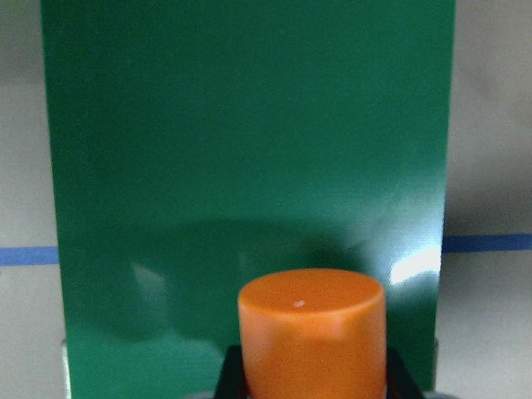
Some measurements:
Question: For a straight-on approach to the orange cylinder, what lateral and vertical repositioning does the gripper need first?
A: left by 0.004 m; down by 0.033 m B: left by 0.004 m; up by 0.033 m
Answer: B: left by 0.004 m; up by 0.033 m

